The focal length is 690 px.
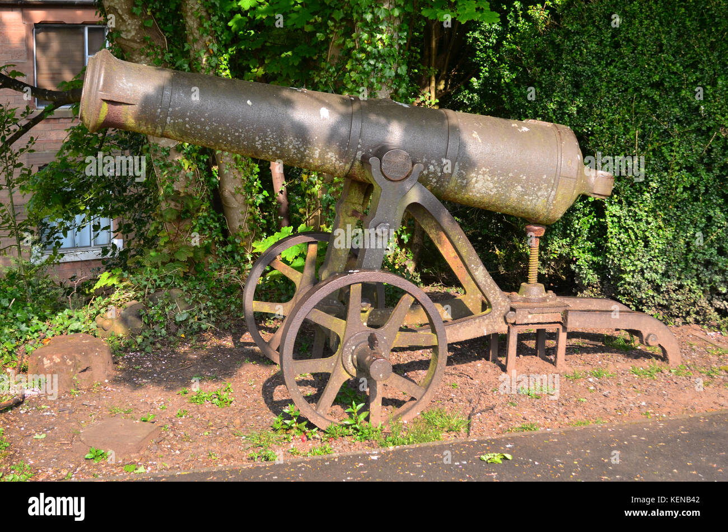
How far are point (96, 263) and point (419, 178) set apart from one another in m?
10.2

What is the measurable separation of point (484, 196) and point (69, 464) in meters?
3.29

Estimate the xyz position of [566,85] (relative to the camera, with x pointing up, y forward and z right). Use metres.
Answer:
(1.77, 6.73, 1.98)

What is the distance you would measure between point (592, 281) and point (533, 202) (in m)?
2.12

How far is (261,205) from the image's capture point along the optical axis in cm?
837

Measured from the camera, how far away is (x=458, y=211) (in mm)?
8289

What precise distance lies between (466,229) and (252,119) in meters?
4.26

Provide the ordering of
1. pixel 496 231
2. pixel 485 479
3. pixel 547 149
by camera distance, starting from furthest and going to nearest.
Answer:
pixel 496 231 → pixel 547 149 → pixel 485 479

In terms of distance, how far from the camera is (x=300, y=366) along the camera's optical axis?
4.40 metres

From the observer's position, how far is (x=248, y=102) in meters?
4.43

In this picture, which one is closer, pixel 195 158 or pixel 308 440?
pixel 308 440

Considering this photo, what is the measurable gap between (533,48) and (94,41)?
9.51m

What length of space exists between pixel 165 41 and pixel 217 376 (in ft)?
11.5

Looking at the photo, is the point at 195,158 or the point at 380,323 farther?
the point at 195,158

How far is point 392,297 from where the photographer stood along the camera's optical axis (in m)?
7.44

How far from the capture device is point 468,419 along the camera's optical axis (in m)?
4.76

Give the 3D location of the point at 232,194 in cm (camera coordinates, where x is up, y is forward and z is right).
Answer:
(76, 734, -140)

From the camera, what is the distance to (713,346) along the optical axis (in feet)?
20.7

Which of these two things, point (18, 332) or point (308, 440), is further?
point (18, 332)

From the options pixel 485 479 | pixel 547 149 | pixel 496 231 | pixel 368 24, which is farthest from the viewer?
pixel 496 231

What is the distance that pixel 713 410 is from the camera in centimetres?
505

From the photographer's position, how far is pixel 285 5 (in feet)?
22.3

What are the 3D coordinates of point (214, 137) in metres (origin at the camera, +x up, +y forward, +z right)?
(0.83, 4.44, -0.96)
